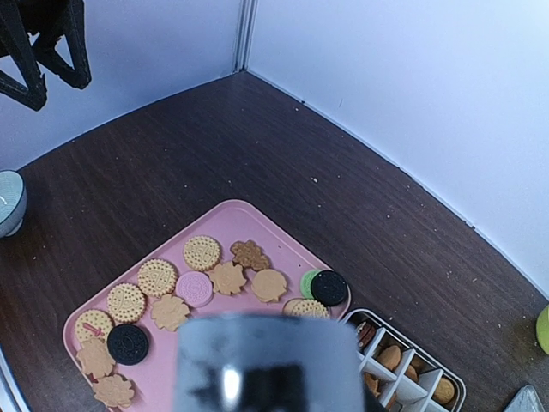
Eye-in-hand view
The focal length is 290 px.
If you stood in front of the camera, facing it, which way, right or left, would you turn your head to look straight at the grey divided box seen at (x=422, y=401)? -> left
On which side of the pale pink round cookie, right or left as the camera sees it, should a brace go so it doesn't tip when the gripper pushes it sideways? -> left
